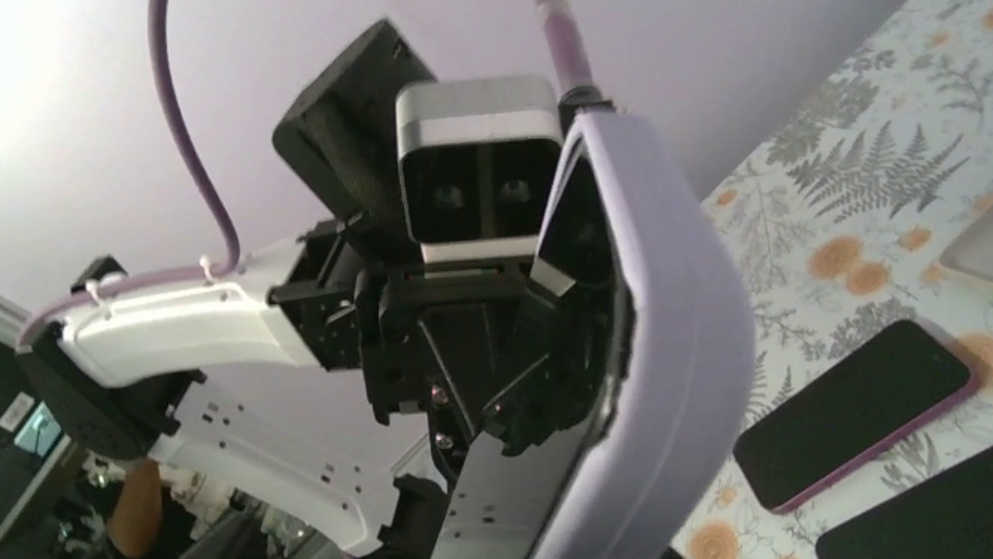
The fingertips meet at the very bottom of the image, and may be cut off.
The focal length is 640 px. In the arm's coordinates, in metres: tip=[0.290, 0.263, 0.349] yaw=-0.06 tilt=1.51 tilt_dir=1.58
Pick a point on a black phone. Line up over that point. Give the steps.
Black phone: pixel (883, 391)
Spot straight below the gripper: below the image
Error right in the image ≈ 0.059 m
Error up in the image ≈ 0.267 m
Image right, in the arm's axes = (cos(yaw), sin(yaw)) = (cos(-0.06), sin(-0.06)) = (0.998, -0.060)
Image up, in the arm's axes = (-sin(yaw), cos(yaw)) = (0.060, 0.998)
Move = error right × image right + error up × image up = 0.059 × (0.998, -0.060) + 0.267 × (0.060, 0.998) = (0.075, 0.263) m
Target = tip + move = (0.290, 0.263) + (0.075, 0.263) = (0.365, 0.526) m
Length of the move = √(0.075² + 0.263²) = 0.273 m
Lined up to begin with (within 0.02 m)? 0.273 ≥ 0.02, so no
